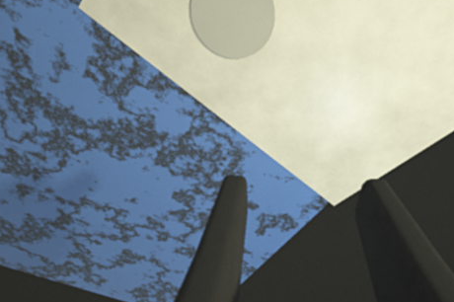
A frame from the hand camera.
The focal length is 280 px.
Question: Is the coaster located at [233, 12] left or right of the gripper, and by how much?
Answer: 5.3 centimetres to the left

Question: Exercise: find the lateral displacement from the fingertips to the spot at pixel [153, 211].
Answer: 21.3 centimetres to the left

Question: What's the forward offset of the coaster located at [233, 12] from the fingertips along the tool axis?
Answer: around 25.1 centimetres

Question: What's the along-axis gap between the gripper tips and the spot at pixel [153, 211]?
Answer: around 26.7 centimetres

